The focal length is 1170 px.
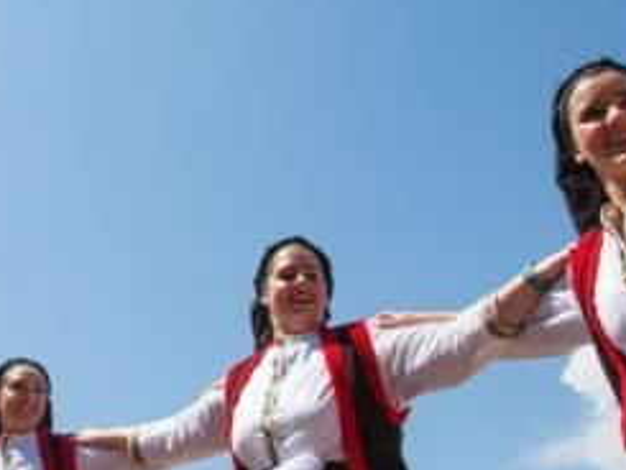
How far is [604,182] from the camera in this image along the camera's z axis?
9.58 ft

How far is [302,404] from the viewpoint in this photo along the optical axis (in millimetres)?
3555

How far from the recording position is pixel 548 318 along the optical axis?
10.8ft

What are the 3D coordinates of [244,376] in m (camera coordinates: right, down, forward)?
(-0.24, 0.46, 3.92)

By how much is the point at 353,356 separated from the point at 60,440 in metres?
1.54

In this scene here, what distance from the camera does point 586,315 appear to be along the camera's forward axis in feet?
9.01

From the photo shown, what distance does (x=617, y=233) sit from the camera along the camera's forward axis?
2.74 meters

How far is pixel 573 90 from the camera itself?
3020mm

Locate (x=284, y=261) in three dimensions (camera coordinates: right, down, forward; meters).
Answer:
(-0.11, 0.09, 4.07)

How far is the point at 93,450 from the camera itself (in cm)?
457

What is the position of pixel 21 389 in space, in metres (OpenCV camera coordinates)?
(-1.21, 0.65, 4.80)

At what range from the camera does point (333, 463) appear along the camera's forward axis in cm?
348

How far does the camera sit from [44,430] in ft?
15.5

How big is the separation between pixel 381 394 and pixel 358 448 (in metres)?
0.19
